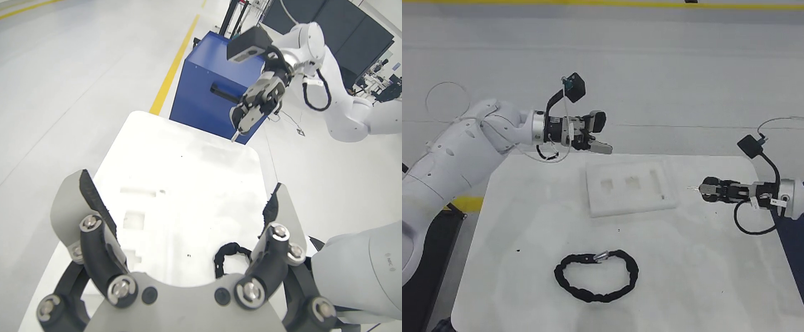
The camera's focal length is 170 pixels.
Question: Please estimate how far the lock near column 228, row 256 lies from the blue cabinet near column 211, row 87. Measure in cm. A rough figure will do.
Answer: Approximately 61 centimeters.

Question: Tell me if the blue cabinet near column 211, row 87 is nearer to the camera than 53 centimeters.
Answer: No.

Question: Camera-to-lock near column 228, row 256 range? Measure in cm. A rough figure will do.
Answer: It's about 47 centimeters away.

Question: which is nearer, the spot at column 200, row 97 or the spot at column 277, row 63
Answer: Closer: the spot at column 277, row 63

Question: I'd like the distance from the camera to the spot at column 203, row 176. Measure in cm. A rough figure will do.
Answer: Around 62 centimeters.

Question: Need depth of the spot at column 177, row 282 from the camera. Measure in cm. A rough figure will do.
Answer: The camera is 38 centimeters from the spot at column 177, row 282.

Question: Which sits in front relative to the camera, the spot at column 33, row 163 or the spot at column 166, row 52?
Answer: The spot at column 33, row 163 is the nearer one.

